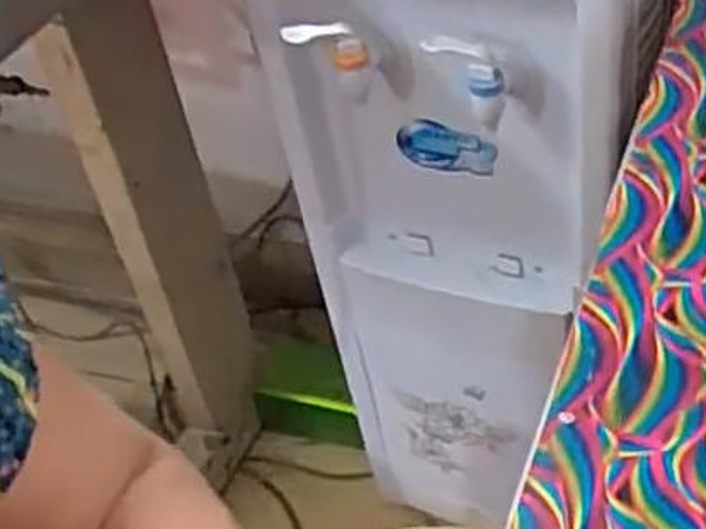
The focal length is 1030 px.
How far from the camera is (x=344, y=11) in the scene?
31.58 inches

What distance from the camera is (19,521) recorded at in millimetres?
339

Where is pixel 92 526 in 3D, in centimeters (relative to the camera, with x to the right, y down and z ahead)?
(-7.8, 8.3, 34.3)

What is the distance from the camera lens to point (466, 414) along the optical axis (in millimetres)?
1015

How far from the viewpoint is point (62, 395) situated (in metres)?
0.364

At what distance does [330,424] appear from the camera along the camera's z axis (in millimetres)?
1314

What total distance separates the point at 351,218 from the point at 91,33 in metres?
0.249

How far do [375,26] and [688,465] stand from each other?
48.9 cm

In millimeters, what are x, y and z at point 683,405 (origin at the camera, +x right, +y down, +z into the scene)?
(138, 59, 412)

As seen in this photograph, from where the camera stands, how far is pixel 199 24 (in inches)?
49.27

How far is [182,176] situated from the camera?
1.246 meters

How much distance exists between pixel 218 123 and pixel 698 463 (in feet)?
3.536

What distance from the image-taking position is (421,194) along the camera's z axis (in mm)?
894

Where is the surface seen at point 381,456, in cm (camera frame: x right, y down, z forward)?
(3.4, 21.3, 114.9)

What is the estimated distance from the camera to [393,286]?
0.933 m

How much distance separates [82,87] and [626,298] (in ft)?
2.051

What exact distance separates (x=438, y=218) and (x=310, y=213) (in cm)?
11.4

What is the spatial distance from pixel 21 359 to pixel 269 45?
508mm
